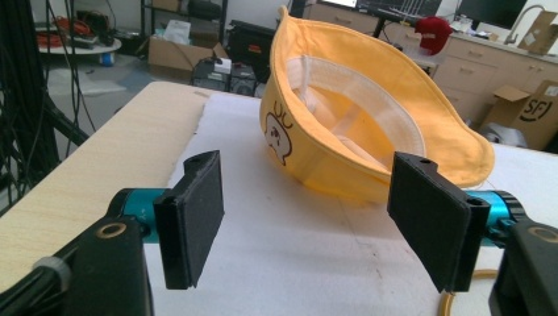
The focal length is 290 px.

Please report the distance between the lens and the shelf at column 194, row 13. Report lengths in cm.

roughly 260.0 centimeters

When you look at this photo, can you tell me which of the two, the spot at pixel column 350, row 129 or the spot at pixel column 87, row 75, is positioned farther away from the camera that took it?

the spot at pixel column 87, row 75

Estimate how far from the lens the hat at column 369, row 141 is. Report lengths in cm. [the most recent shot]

roughly 30.9 centimeters

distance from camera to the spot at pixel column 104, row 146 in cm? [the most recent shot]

roughly 26.7 centimeters

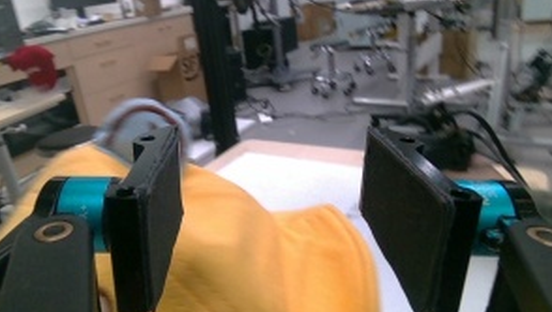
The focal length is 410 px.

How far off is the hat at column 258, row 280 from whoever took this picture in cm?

roughly 15.5 centimeters

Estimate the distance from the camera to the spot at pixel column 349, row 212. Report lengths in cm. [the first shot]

roughly 23.3 centimeters

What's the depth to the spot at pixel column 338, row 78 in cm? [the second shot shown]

roughly 372.1 centimeters

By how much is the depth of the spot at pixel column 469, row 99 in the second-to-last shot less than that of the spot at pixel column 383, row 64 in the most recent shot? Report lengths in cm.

108.4 centimeters

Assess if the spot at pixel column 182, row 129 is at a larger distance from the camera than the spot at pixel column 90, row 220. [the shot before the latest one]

yes

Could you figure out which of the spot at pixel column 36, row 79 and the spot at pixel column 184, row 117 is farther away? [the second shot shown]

the spot at pixel column 184, row 117

